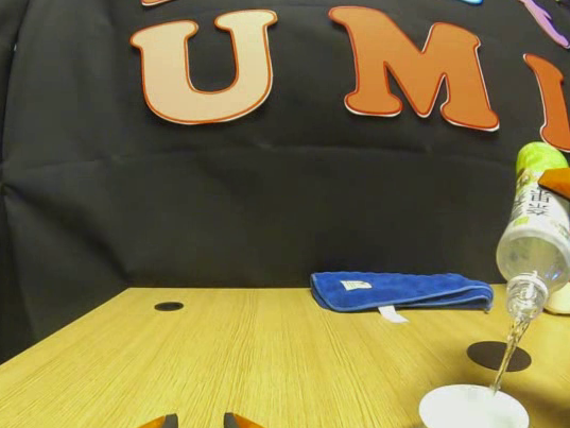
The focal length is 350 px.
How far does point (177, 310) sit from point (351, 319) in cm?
32.3

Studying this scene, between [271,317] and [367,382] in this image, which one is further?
[271,317]

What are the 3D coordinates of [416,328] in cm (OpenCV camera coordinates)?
(23.1, 20.0, 51.1)

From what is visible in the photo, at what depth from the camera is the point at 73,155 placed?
622 mm

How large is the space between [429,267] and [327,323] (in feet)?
1.059

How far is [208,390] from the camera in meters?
0.312

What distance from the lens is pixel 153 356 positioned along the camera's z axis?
0.384 metres

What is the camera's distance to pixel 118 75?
0.623m

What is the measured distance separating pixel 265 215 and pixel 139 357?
0.417 meters

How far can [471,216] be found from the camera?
2.283 ft

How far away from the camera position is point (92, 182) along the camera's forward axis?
641 mm

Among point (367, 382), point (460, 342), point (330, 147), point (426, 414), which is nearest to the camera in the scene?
point (426, 414)

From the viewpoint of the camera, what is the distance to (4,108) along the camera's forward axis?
540mm

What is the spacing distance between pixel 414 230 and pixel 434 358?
365mm

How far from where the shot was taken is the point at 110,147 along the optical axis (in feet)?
2.094

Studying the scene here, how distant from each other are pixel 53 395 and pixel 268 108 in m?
0.655

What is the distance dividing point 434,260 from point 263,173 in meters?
0.436

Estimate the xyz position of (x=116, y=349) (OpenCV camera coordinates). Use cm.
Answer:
(-22.9, 21.1, 39.0)

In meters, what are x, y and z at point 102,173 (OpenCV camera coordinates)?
(-0.376, -0.112, 0.643)

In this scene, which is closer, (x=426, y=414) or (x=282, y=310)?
(x=426, y=414)

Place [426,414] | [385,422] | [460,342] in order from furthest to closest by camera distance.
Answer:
[460,342], [385,422], [426,414]

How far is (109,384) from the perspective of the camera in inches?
11.43

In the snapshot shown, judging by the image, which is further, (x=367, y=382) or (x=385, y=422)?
(x=367, y=382)
